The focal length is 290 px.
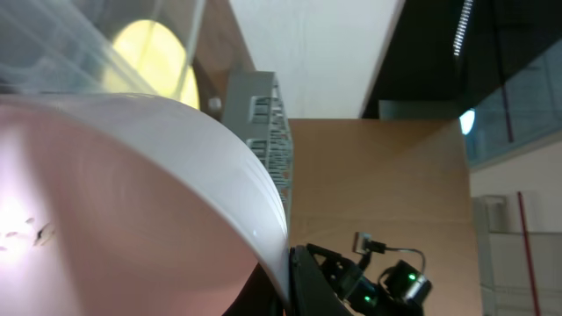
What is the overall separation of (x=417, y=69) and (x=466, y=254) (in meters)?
0.718

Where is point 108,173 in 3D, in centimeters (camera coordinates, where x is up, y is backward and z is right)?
(-0.6, -10.9, -6.7)

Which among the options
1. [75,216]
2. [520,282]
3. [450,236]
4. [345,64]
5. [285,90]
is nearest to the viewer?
[75,216]

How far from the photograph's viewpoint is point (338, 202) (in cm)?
113.5

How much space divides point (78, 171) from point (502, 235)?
2.748 metres

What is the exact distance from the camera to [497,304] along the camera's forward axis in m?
2.065

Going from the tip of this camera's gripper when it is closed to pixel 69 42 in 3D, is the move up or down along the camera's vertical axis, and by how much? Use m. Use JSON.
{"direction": "up", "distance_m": 0.123}

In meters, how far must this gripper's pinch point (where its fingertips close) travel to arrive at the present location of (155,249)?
0.065

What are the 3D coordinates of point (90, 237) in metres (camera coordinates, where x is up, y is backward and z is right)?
(-0.034, -0.120, -0.082)

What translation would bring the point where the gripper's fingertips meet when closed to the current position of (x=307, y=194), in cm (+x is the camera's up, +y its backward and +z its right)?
(-11.1, -105.3, 9.9)

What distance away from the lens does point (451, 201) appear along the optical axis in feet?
3.658

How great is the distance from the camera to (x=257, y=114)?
0.581 m

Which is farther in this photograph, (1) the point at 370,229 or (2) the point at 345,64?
(1) the point at 370,229

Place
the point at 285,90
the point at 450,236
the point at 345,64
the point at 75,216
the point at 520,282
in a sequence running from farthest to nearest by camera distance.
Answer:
1. the point at 520,282
2. the point at 450,236
3. the point at 285,90
4. the point at 345,64
5. the point at 75,216

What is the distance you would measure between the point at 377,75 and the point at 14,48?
2.794ft

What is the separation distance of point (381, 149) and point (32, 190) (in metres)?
1.179

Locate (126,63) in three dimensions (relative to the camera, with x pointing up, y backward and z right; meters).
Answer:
(0.094, -0.280, -0.156)

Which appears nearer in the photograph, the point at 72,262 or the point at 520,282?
the point at 72,262

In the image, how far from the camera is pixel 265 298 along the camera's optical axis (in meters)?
0.061

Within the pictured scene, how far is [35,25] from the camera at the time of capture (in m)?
0.193

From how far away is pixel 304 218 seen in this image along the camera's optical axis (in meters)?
1.130

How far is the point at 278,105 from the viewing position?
774 mm

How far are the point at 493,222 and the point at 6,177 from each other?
8.953ft

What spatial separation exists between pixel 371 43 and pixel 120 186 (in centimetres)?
73.9

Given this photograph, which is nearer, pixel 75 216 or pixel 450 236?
pixel 75 216

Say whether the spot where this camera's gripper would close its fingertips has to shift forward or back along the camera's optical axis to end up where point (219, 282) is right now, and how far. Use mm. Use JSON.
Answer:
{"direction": "forward", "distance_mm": 34}

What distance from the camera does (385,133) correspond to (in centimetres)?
118.4
